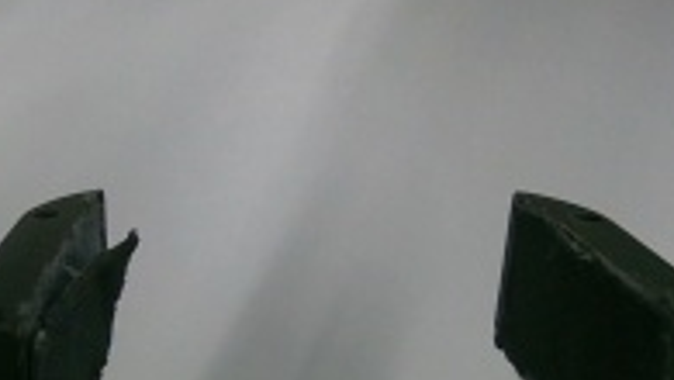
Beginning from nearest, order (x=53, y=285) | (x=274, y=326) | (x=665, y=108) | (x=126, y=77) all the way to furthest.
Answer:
(x=53, y=285), (x=274, y=326), (x=126, y=77), (x=665, y=108)

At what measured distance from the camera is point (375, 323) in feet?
0.604

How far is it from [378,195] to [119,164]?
6.8 cm

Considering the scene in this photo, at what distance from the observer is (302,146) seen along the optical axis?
0.202 m

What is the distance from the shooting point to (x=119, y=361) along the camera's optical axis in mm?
170

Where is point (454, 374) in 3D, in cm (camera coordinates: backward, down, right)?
(-18.2, 4.4, 2.7)

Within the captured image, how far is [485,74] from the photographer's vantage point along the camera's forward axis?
22.3cm

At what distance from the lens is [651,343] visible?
7.6 centimetres

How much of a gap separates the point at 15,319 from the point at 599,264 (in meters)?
0.060

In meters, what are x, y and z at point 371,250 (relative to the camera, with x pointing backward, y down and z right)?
(-0.192, 0.015, 0.008)

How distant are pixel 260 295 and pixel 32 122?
7.7 cm

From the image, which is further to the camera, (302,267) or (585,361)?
(302,267)

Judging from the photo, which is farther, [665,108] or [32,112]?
[665,108]

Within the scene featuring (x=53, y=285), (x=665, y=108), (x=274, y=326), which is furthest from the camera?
(x=665, y=108)

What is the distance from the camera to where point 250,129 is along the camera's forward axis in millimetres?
202

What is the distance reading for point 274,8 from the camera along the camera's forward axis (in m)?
0.222

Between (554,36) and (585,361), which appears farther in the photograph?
(554,36)

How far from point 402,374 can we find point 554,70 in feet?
0.337

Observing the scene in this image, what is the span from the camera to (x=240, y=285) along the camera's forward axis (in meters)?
0.182

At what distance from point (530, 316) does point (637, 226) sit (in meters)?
0.123

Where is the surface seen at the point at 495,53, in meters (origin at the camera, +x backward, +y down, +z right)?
(-0.227, -0.040, 0.045)

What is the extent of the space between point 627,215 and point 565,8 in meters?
0.069

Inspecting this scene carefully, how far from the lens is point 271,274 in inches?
7.28
